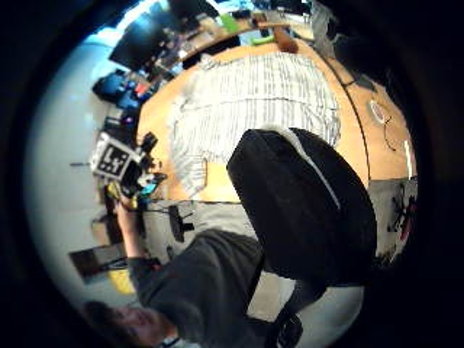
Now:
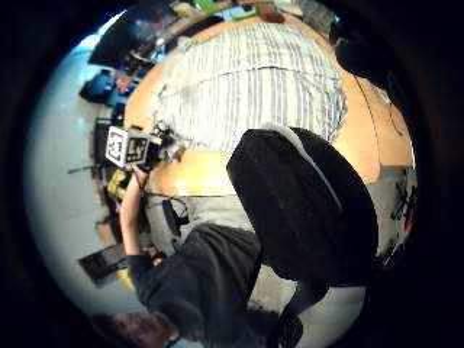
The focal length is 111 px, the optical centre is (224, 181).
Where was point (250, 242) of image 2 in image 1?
[252, 248]
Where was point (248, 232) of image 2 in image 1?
[252, 238]
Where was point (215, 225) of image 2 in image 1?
[221, 231]
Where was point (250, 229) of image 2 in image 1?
[253, 235]
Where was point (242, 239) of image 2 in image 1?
[246, 245]
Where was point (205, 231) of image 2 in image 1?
[210, 235]
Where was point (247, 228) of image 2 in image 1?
[250, 234]
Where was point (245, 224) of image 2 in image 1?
[249, 230]
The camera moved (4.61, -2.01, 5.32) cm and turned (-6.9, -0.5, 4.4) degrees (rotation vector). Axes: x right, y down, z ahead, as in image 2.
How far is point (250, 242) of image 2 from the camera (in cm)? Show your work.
Same point in image 1: (252, 248)
Lens distortion: too large to triangulate
Depth ≈ 40.5 cm
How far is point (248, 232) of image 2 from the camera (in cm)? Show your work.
Same point in image 1: (252, 238)
Lens distortion: too large to triangulate
Depth ≈ 44.1 cm
